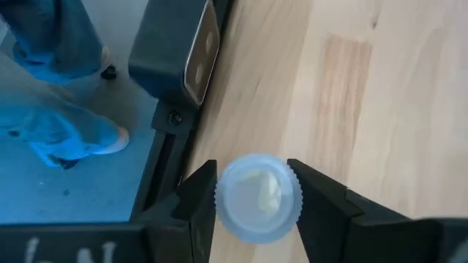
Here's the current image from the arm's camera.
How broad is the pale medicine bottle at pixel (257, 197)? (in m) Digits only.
0.031

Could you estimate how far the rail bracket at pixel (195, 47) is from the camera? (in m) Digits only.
0.104

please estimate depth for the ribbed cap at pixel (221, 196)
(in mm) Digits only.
84

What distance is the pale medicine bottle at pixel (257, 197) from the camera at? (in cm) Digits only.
8.2

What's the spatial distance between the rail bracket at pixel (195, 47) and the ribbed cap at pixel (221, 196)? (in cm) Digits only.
6.4

